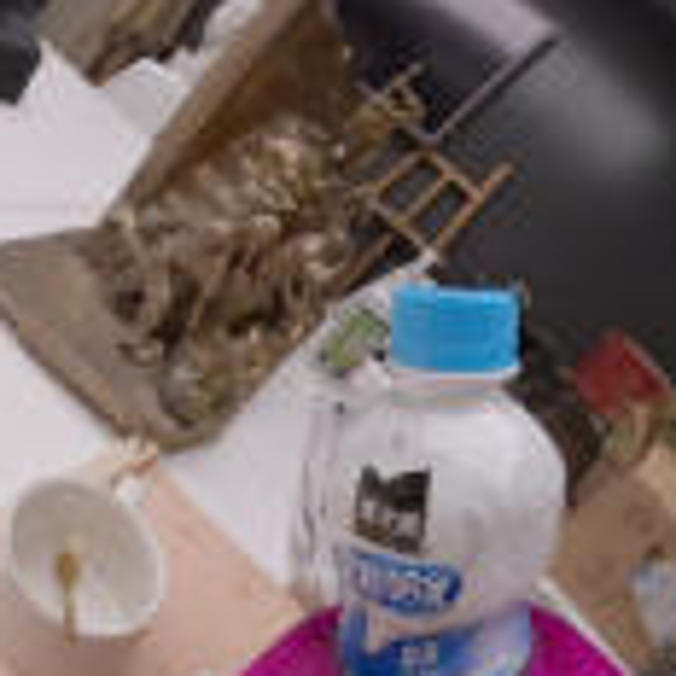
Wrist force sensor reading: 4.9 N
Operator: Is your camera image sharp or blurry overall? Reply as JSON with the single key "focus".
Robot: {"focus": "blurry"}
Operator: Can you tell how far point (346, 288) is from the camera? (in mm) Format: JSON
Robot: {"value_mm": 2453}
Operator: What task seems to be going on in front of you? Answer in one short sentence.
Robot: The exact task isn't clear, but it may involve handling the items on the table, such as the bottle with the blue cap.
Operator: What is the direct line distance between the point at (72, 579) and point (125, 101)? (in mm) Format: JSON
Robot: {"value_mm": 1855}
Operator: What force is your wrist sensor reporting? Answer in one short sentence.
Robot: My wrist force sensor is reporting 4.9 N.
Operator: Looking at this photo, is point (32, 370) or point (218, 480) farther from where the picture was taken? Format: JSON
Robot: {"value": "point (218, 480)"}
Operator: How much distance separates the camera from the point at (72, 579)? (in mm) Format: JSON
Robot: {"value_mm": 234}
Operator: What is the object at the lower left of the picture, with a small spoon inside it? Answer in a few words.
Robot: A white cup.
